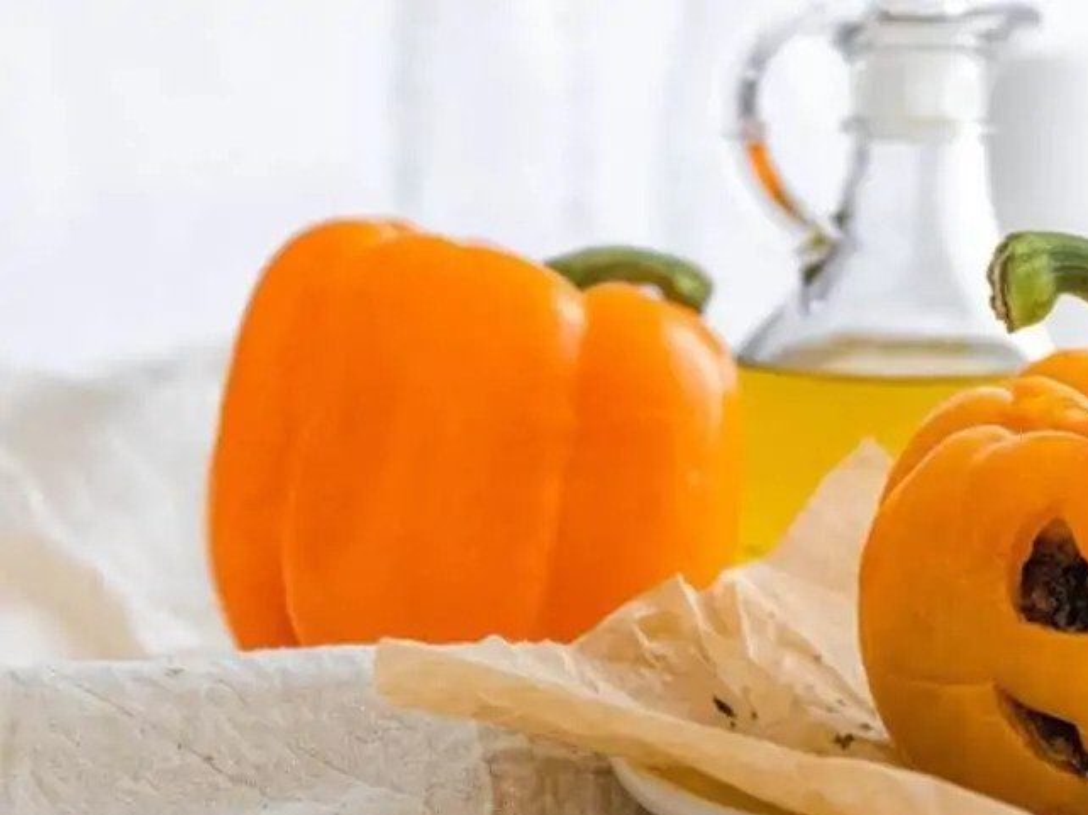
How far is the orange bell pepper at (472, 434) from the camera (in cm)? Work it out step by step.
Endpoints: (214, 434), (739, 434)
Physical size: about 9.9 cm
Apparent size = 739 - 214 = 525 px
Focal length: about 4990 px
Distance from the camera = focal length * physical size / apparent size = 4990 * 9.9 / 525 = 94.1 cm
